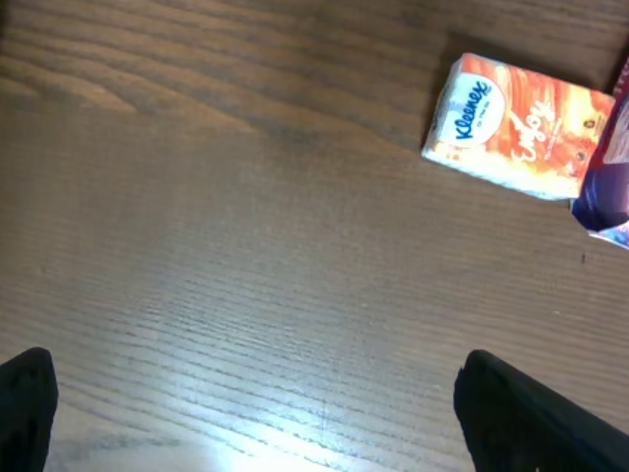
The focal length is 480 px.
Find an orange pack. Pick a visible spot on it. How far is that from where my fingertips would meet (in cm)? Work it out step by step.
Where the fingertips would meet: pixel (247, 377), depth ~ 9.5 cm
Orange pack: pixel (517, 127), depth ~ 22.9 cm
Ahead = object depth - fingertip depth = 22.9 - 9.5 = 13.4 cm
Right of the fingertips ~ 12.8 cm
Down from the fingertips ~ -7.2 cm
Distance = sqrt(ahead**2 + right**2 + down**2) = sqrt(13.4**2 + 12.8**2 + (-7.2)**2) = 19.9 cm
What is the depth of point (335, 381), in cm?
26.8
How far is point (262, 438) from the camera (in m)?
0.273
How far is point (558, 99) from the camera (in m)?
0.229
